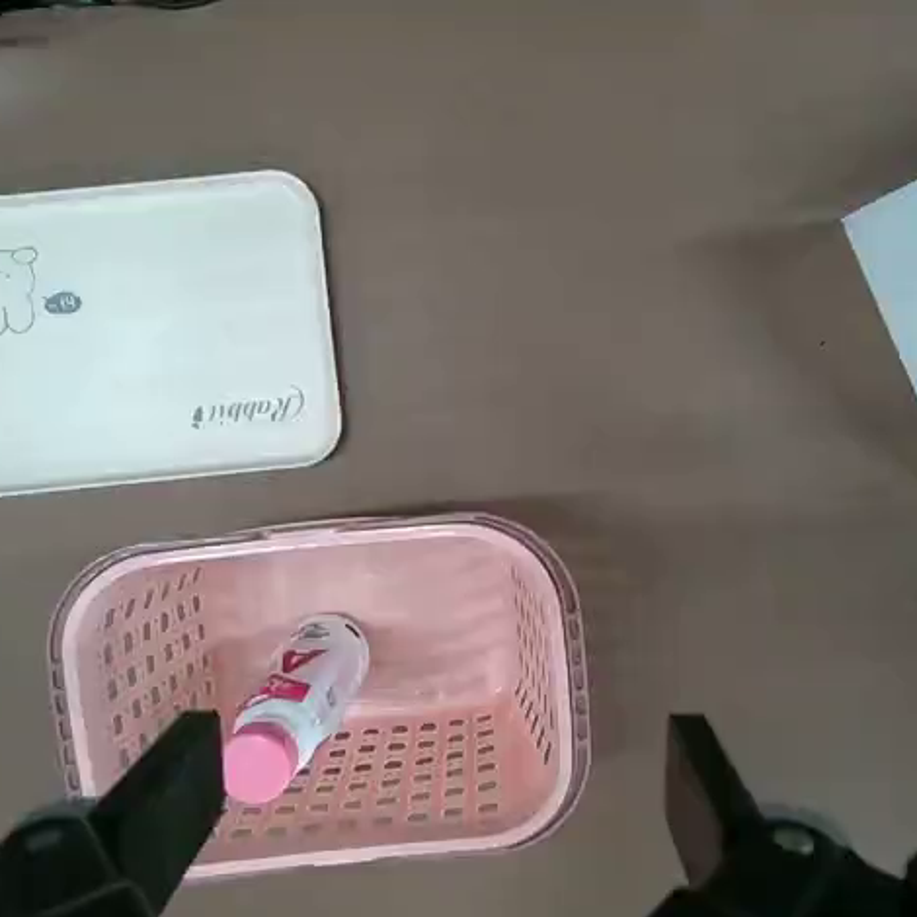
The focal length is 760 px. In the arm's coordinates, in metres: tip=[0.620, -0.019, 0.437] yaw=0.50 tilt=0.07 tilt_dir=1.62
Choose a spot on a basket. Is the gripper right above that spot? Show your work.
Basket: pixel (558, 664)
Spot straight below the gripper: (467, 541)
Gap right in the image ≈ 0.051 m
Gap up in the image ≈ -0.070 m
Image right, in the arm's axes = (cos(yaw), sin(yaw)) = (cos(0.50), sin(0.50)) = (0.878, 0.479)
Image up, in the arm's axes = (-sin(yaw), cos(yaw)) = (-0.479, 0.878)
Move = gap right × image right + gap up × image up = 0.051 × (0.878, 0.479) + (-0.070) × (-0.479, 0.878) = (0.078, -0.037) m
Goal = tip + move = (0.620, -0.019) + (0.078, -0.037) = (0.698, -0.056) m
Length of the move = √(0.078² + (-0.037)²) = 0.086 m
Lined up (within 0.02 m)? 0.086 ≥ 0.02, so no
